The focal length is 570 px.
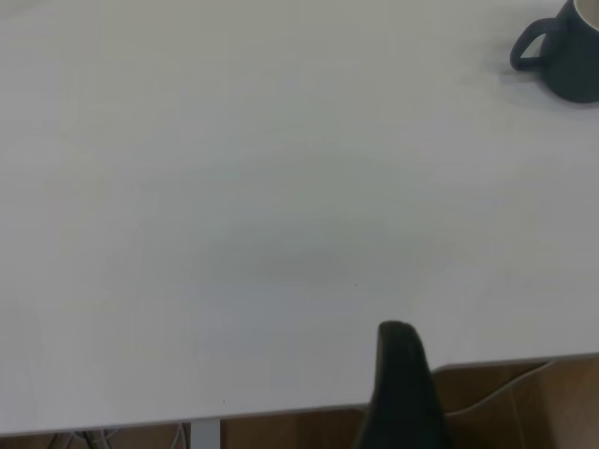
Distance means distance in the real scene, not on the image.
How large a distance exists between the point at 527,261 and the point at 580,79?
0.594 ft

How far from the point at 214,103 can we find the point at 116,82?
0.347ft

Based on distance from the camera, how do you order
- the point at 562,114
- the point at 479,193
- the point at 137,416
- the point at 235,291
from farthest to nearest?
the point at 562,114 → the point at 479,193 → the point at 235,291 → the point at 137,416

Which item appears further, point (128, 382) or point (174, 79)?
point (174, 79)

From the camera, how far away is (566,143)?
1.795 ft

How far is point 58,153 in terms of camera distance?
558mm

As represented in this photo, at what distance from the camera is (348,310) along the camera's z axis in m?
0.484

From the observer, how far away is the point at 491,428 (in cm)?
105.9

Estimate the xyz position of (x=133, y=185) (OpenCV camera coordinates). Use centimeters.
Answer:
(-16.2, -4.3, 54.1)

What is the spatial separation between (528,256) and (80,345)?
15.22 inches

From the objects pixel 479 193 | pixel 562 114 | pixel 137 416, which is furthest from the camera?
pixel 562 114

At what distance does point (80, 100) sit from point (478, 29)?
0.417 m

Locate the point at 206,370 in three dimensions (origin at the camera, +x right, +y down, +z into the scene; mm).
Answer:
(-81, 113, 466)

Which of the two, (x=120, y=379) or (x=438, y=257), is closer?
(x=120, y=379)

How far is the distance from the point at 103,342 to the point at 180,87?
0.267 m

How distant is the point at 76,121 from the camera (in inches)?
22.56

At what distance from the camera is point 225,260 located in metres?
0.506

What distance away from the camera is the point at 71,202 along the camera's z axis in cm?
53.5

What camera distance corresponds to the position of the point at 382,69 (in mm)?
590

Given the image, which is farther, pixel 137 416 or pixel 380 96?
pixel 380 96

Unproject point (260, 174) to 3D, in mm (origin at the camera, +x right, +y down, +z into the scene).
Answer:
(-43, -54, 542)

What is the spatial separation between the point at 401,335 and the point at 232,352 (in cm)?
37.1

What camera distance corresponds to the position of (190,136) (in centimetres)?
56.3
